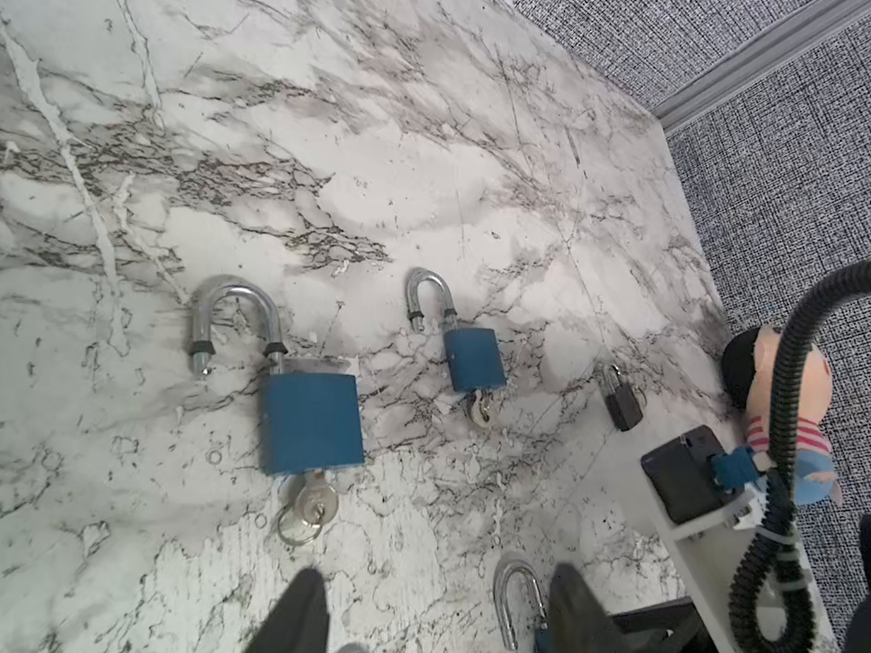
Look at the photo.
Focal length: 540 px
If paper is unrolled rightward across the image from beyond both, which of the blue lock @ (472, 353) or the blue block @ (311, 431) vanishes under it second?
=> the blue lock
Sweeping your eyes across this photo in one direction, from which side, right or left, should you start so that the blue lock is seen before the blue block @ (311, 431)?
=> right
